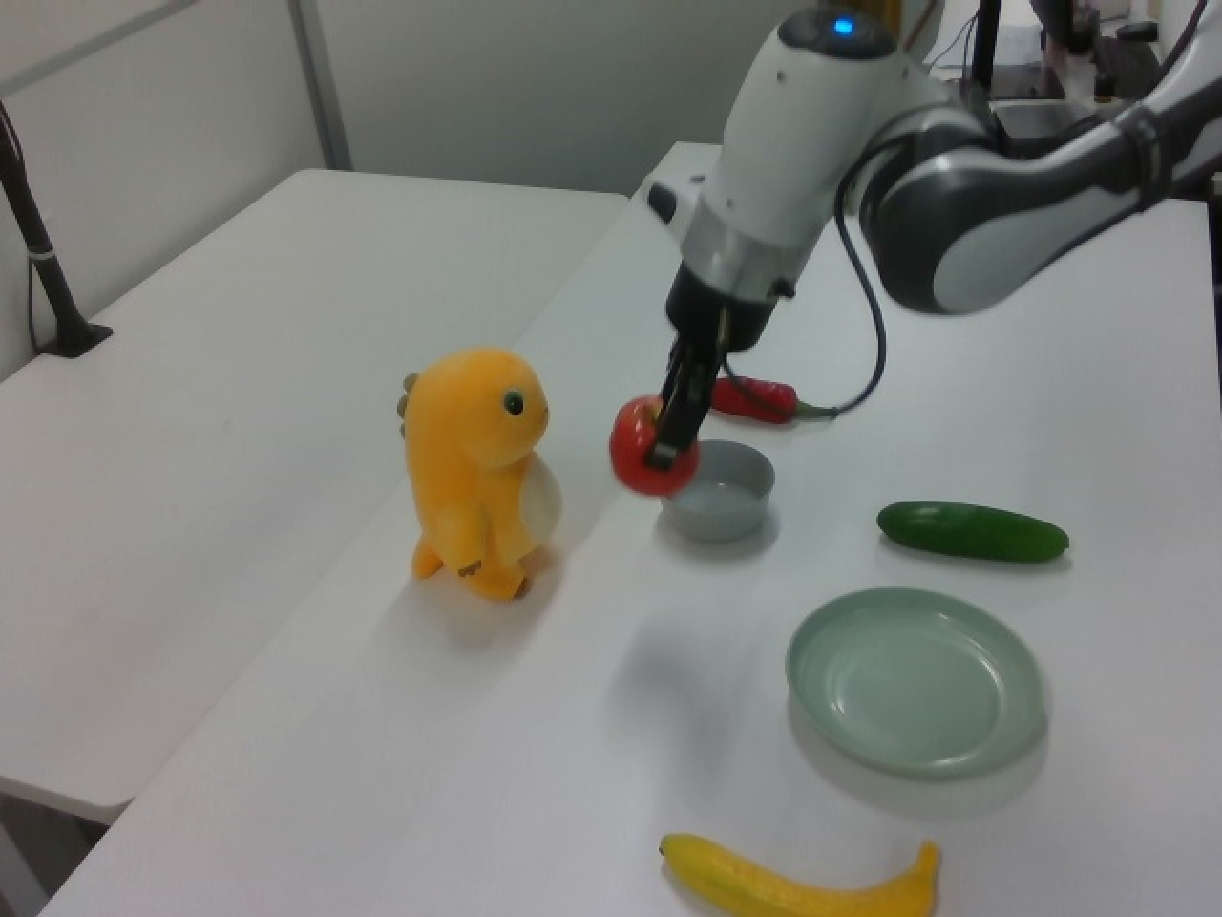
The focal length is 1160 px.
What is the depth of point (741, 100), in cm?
72.3
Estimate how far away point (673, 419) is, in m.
0.831
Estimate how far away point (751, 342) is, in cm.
82.9
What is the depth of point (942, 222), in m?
0.676
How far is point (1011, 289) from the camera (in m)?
0.706
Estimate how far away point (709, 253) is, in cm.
77.3
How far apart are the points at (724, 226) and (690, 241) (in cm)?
3.7
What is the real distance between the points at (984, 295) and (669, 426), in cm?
24.1
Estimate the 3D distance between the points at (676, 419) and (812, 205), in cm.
18.0
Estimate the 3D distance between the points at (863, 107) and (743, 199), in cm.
9.3
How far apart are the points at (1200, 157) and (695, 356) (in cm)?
33.7
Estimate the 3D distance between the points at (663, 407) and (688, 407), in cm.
4.6
